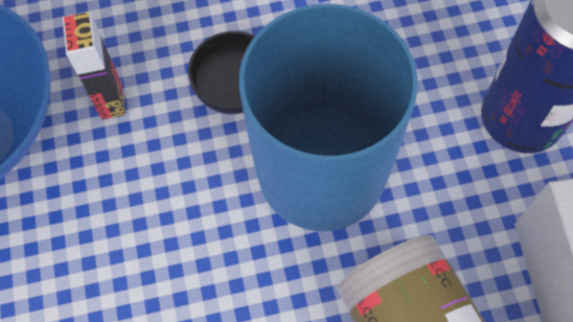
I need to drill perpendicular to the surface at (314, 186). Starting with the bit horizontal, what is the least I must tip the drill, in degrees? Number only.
1
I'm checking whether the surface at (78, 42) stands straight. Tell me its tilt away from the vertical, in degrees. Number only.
90
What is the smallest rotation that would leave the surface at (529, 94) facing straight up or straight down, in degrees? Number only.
90
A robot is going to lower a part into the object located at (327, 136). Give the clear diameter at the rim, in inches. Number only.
3.3
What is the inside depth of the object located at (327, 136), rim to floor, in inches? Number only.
4.5
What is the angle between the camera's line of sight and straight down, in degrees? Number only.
22
